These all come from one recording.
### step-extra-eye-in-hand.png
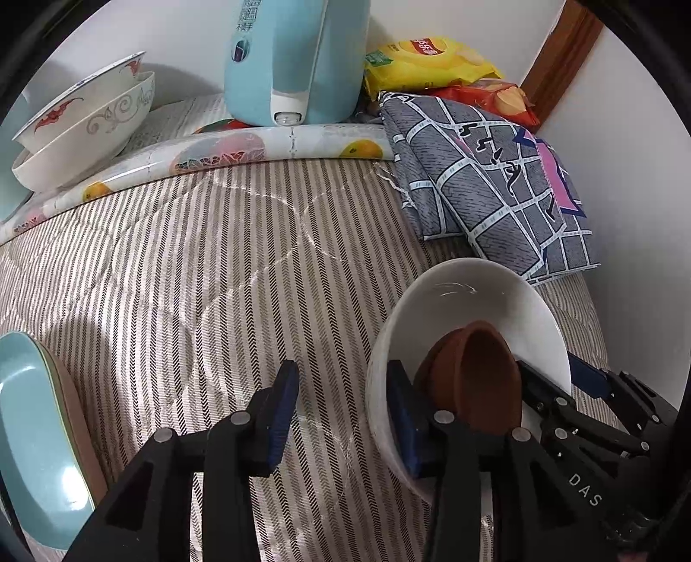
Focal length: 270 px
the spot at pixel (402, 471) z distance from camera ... 7.3 cm
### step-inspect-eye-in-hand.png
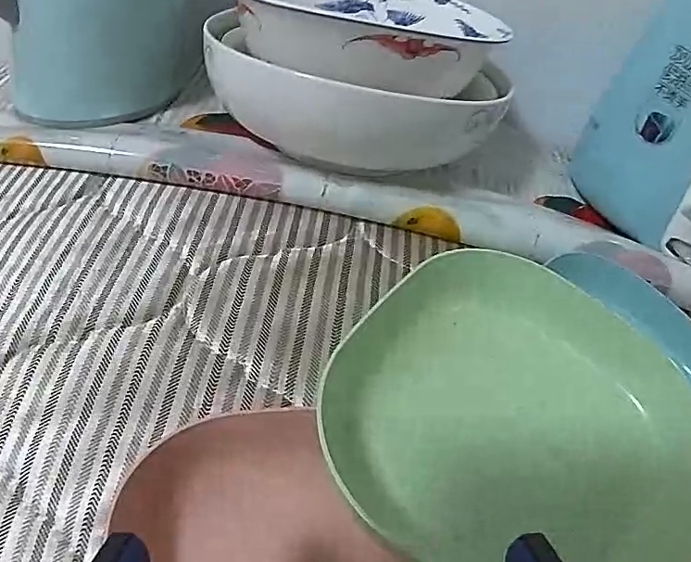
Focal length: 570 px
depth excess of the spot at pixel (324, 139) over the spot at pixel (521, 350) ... 7.9 cm
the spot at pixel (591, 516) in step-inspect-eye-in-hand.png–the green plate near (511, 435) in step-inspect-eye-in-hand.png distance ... 4.2 cm
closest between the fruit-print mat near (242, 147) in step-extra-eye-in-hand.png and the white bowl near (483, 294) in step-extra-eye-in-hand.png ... The white bowl
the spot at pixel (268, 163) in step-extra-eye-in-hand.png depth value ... 19.9 cm
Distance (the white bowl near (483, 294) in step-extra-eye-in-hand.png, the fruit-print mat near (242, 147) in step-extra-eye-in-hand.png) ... 19.9 cm
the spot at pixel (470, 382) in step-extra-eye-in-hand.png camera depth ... 12.2 cm
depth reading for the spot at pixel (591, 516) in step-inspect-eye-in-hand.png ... 17.2 cm
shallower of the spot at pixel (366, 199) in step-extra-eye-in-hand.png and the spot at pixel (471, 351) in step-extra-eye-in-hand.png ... The spot at pixel (471, 351) in step-extra-eye-in-hand.png
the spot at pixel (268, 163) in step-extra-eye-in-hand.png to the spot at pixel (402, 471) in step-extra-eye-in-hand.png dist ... 22.9 cm
